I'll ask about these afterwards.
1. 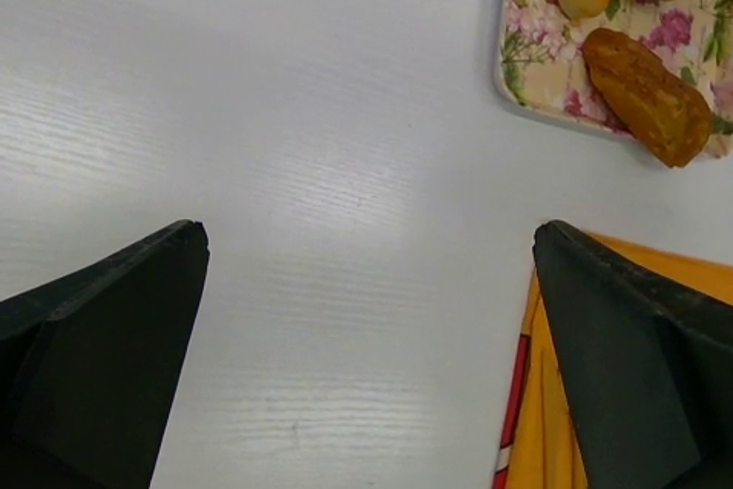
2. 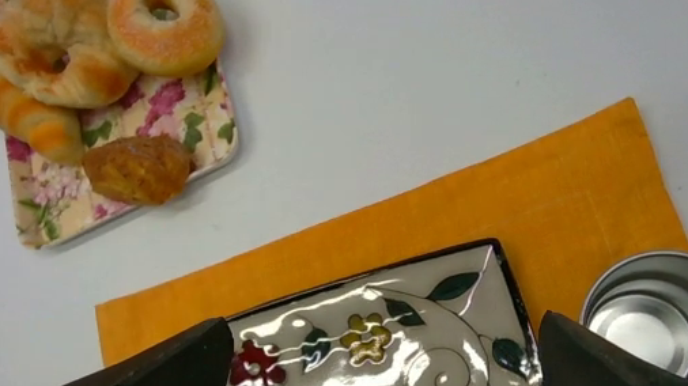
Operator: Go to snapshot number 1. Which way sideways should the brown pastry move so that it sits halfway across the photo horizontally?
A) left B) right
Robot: A) left
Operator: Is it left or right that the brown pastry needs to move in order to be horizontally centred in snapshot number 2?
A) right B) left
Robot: A) right
